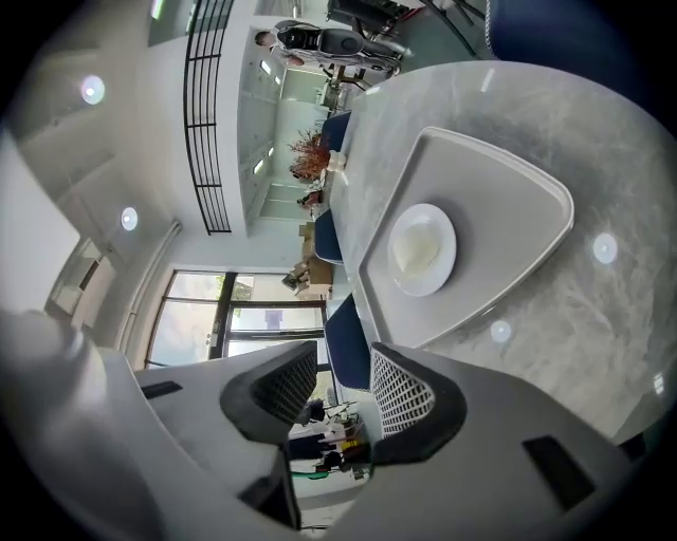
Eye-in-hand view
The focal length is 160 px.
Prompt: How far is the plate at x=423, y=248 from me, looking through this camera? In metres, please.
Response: 0.257 metres

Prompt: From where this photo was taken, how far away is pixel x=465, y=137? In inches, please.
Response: 6.0 inches

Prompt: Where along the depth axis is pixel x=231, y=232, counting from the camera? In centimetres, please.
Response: 428.2 centimetres

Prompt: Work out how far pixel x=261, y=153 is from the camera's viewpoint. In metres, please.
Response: 4.293 metres

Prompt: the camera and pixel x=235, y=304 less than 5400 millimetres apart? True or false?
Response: true

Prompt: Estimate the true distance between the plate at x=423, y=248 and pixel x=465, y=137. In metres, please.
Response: 0.184 metres

